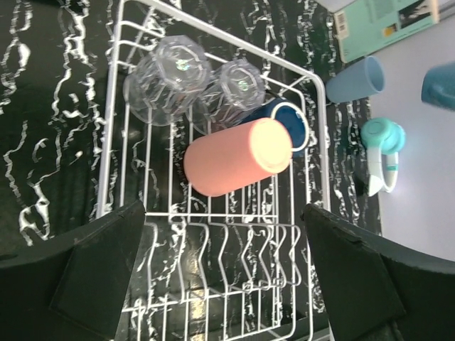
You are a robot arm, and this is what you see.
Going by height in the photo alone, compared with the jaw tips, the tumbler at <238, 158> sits higher.
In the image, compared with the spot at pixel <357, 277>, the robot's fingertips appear higher.
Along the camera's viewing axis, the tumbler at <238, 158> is 29.1cm out.
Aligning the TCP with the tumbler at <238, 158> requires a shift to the right.
